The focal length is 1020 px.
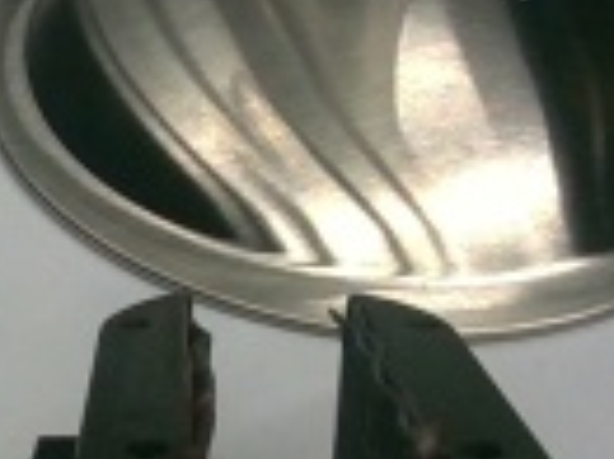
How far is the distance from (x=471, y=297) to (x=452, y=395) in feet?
0.25

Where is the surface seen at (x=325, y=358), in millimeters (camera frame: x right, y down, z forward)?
(2, 19, 148)

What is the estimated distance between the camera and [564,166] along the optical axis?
0.574 ft

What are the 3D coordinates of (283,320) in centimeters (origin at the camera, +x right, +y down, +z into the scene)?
(-0.4, 1.4, 15.1)

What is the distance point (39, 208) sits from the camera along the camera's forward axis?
0.541 ft

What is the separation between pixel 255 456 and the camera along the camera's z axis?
5.29 inches

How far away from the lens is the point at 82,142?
0.555 ft

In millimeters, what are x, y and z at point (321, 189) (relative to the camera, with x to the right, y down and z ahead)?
(2, -6, 166)

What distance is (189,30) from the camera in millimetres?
190

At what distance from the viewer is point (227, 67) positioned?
0.600 feet

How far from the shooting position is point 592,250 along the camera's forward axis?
165 millimetres

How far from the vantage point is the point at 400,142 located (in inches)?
6.83

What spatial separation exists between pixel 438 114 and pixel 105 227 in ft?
0.20

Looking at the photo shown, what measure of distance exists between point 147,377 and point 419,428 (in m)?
0.02

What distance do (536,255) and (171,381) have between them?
9.3 cm

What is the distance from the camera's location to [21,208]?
164mm
